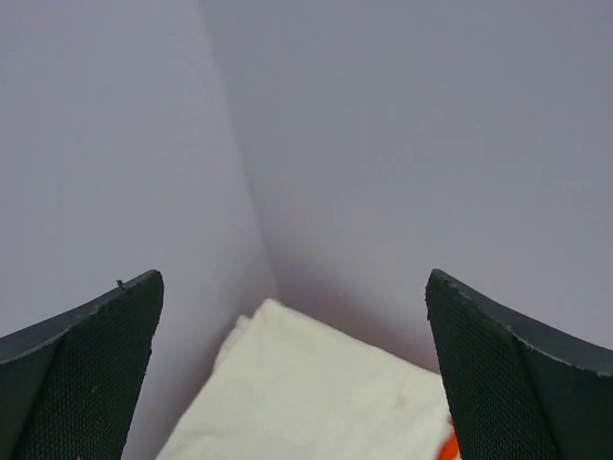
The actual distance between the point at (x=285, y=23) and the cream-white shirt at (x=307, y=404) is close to 37.3 centimeters.
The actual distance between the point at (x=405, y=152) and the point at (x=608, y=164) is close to 13.3 centimeters.
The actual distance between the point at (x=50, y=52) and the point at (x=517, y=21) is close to 28.6 centimeters.
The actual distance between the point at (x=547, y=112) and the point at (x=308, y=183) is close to 22.9 centimeters.
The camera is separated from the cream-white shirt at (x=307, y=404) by 46.8 centimeters.
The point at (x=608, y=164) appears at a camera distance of 24.5 centimeters.
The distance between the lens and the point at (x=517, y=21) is 23.2 centimeters.
